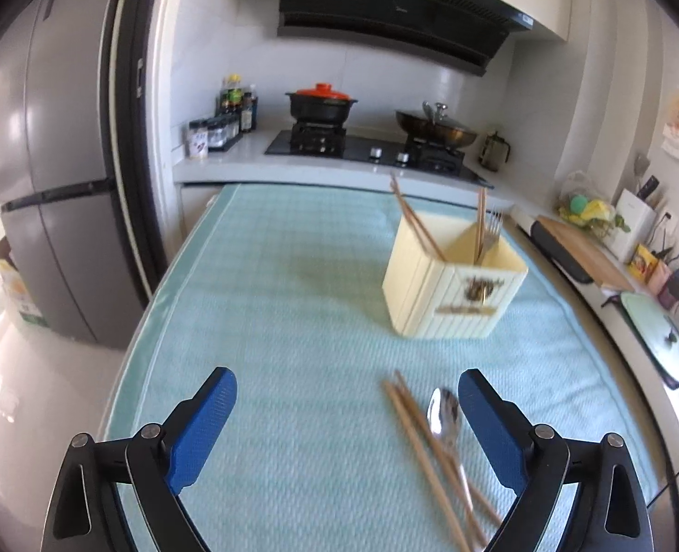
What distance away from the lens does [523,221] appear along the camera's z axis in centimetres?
72.9

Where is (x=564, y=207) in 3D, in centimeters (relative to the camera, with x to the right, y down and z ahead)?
(83.7, -27.3, 80.7)

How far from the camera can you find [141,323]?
0.318 m

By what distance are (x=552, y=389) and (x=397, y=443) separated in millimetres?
264

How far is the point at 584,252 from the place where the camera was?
1.772ft

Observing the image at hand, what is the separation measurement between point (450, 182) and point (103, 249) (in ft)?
3.665

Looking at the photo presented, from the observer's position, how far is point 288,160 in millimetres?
721

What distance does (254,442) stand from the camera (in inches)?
9.16

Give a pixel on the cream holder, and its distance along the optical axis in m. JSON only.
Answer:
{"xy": [454, 286], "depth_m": 0.305}

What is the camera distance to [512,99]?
97.0 centimetres

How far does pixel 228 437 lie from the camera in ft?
0.759

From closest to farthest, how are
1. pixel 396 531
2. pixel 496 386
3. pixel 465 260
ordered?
pixel 396 531 < pixel 496 386 < pixel 465 260

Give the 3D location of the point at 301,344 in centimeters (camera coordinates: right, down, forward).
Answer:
(-4.6, 8.3, 33.7)

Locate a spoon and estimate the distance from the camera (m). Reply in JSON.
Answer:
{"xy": [446, 420], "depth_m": 0.266}

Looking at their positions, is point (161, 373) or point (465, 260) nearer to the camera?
point (161, 373)

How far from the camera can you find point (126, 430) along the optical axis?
203mm

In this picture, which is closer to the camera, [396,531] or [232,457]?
[396,531]

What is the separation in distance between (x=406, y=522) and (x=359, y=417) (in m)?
0.122

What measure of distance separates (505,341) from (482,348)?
5.1 centimetres
